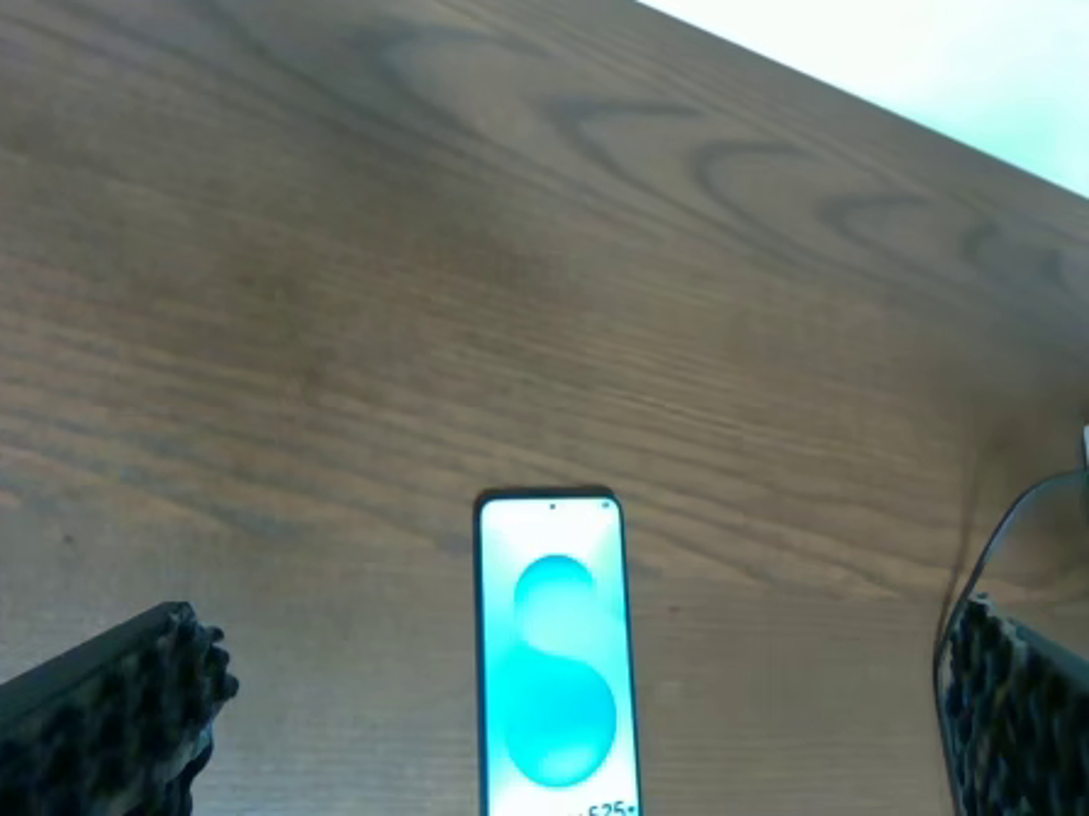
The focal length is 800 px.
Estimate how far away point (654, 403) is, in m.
0.429
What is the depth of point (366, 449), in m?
0.355
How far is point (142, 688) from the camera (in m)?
0.085
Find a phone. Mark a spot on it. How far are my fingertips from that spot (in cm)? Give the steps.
Where the fingertips would meet: pixel (585, 658), depth ≈ 9.5 cm
Phone: pixel (551, 585), depth ≈ 36.9 cm
Ahead = object depth - fingertip depth = 36.9 - 9.5 = 27.4 cm
Right of the fingertips ≈ -1.9 cm
Down from the fingertips ≈ 6.3 cm
Straight-line distance = sqrt(ahead^2 + right^2 + down^2) = sqrt(27.4^2 + (-1.9)^2 + 6.3^2) = 28.2 cm
